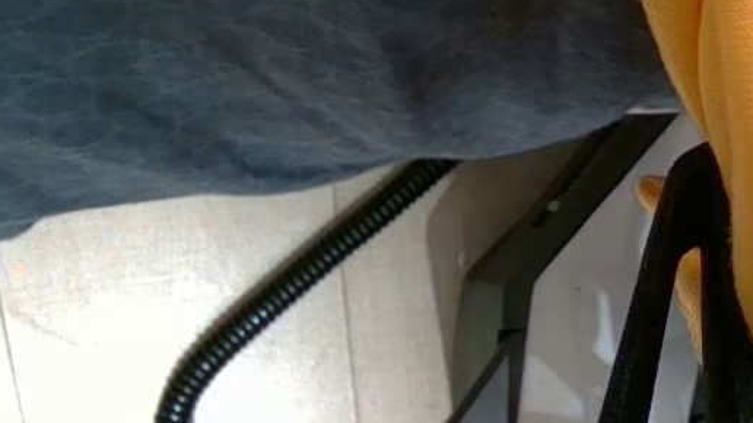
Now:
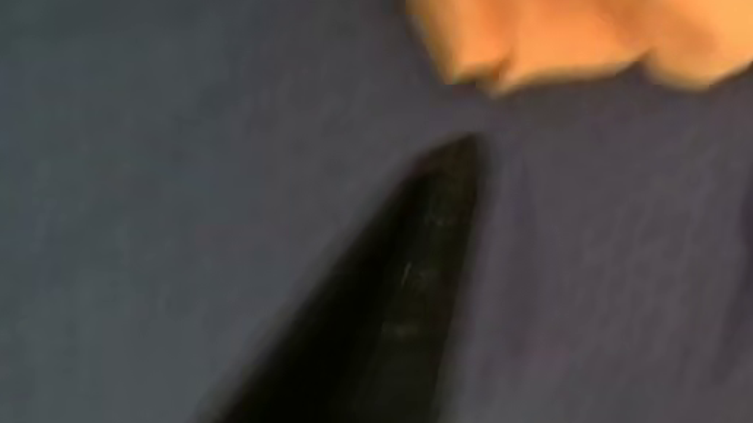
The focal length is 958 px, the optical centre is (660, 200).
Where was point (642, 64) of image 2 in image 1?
out of view
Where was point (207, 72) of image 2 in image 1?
out of view
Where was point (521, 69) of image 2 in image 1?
out of view
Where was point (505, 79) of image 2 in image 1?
out of view
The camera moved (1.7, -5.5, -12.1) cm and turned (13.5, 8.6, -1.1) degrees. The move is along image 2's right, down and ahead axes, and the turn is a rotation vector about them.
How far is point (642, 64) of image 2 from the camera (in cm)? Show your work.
Same point in image 1: out of view, so can't triangulate
Depth by eye ≈ 19.5 cm
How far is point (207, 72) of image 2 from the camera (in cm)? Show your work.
Same point in image 1: out of view, so can't triangulate
Depth by eye ≈ 16.5 cm
